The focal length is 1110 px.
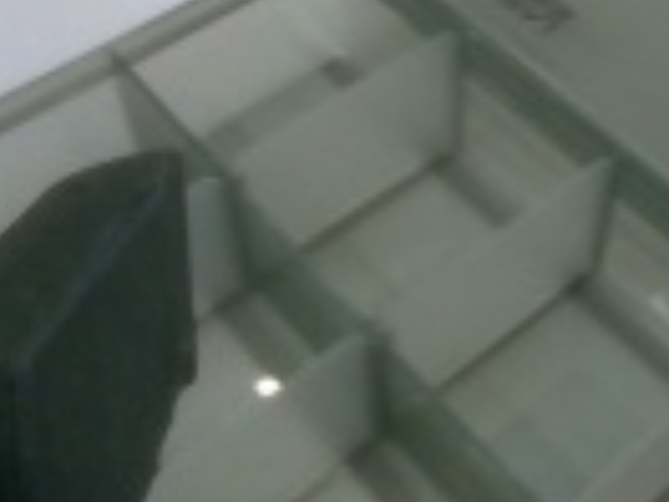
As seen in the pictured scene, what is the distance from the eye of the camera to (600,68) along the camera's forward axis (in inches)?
11.26

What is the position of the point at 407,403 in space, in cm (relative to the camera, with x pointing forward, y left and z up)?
(20.8, -1.4, -2.8)

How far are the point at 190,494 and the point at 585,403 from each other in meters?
0.09

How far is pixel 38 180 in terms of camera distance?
256mm

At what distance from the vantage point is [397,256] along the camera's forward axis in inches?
10.34

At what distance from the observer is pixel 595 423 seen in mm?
234

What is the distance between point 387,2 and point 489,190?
0.173 ft

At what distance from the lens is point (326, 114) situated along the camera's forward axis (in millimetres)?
236

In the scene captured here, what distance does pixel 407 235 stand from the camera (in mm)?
265

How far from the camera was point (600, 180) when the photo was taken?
22.3cm

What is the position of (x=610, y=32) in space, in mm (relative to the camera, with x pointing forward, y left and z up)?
(293, -76, 60)

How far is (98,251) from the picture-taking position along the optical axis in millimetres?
70

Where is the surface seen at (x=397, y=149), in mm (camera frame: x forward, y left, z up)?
(260, -16, 24)

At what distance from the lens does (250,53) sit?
26.7 centimetres

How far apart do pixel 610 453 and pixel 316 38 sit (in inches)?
4.81
